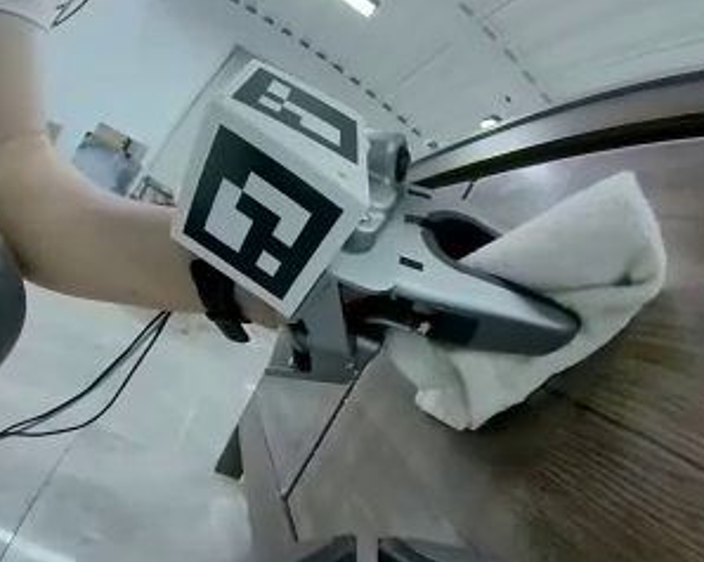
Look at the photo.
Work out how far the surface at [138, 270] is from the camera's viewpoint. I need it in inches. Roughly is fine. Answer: 8 inches
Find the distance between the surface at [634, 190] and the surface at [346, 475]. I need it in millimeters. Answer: 323 millimeters
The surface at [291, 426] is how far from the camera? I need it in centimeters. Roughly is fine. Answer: 49 centimeters
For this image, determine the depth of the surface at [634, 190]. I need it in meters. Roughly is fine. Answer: 0.13 meters
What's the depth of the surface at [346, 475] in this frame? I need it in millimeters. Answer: 314 millimeters
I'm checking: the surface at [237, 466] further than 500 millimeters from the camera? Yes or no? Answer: yes
